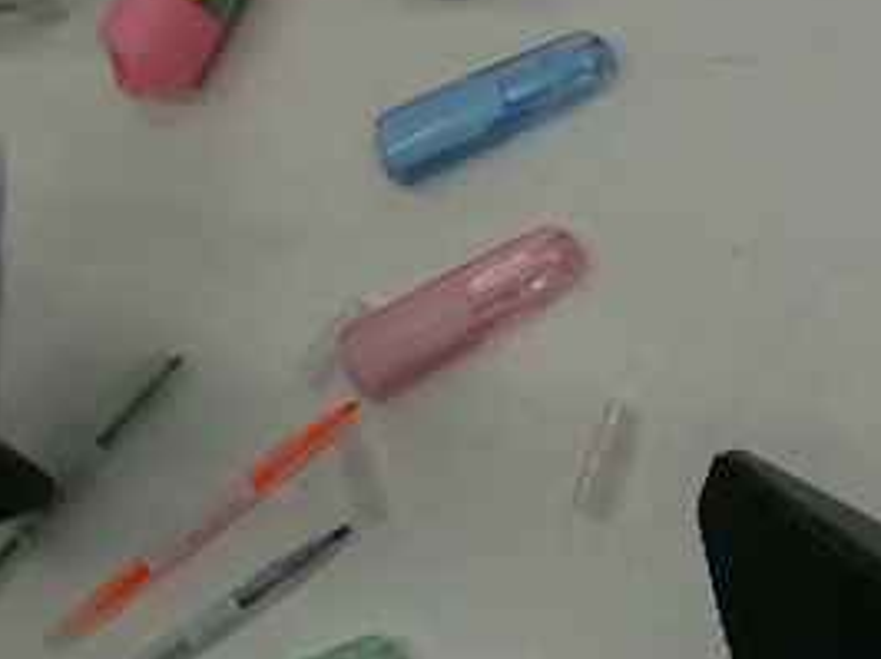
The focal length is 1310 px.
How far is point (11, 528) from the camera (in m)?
0.495
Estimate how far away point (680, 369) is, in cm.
38.6
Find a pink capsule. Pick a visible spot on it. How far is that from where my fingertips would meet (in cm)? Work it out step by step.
Where the fingertips would meet: pixel (322, 442), depth ≈ 14.9 cm
Pink capsule: pixel (465, 312), depth ≈ 41.3 cm
Ahead = object depth − fingertip depth = 41.3 − 14.9 = 26.4 cm
Right of the fingertips ≈ 4.3 cm
Down from the fingertips ≈ -0.9 cm
Straight-line distance = √(ahead² + right² + down²) = √(26.4² + 4.3² + (-0.9)²) = 26.8 cm
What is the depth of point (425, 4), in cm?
47.5
